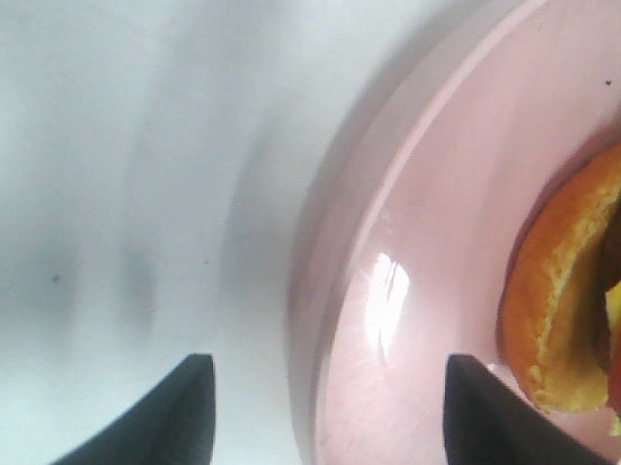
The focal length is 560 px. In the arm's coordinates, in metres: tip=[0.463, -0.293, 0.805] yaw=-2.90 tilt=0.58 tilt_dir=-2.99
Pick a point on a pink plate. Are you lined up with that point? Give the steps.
Pink plate: pixel (539, 82)
Going straight down, the gripper lands at: (247, 312)
Error right in the image ≈ 0.105 m
Error up in the image ≈ 0.053 m
Image right, in the arm's axes = (cos(yaw), sin(yaw)) = (cos(-2.90), sin(-2.90)) = (-0.971, -0.239)
Image up, in the arm's axes = (-sin(yaw), cos(yaw)) = (0.239, -0.971)
Move = error right × image right + error up × image up = 0.105 × (-0.971, -0.239) + 0.053 × (0.239, -0.971) = (-0.089, -0.077) m
Goal = tip + move = (0.463, -0.293) + (-0.089, -0.077) = (0.374, -0.370) m
Length of the move = √((-0.089)² + (-0.077)²) = 0.118 m
Lined up (within 0.02 m)? 0.118 ≥ 0.02, so no
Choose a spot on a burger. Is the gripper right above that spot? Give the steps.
Burger: pixel (596, 328)
Going straight down, the gripper lands at: (247, 312)
Error right in the image ≈ 0.110 m
Error up in the image ≈ -0.022 m
Image right, in the arm's axes = (cos(yaw), sin(yaw)) = (cos(-2.90), sin(-2.90)) = (-0.971, -0.239)
Image up, in the arm's axes = (-sin(yaw), cos(yaw)) = (0.239, -0.971)
Move = error right × image right + error up × image up = 0.110 × (-0.971, -0.239) + (-0.022) × (0.239, -0.971) = (-0.112, -0.005) m
Goal = tip + move = (0.463, -0.293) + (-0.112, -0.005) = (0.351, -0.298) m
Length of the move = √((-0.112)² + (-0.005)²) = 0.112 m
Lined up (within 0.02 m)? 0.112 ≥ 0.02, so no
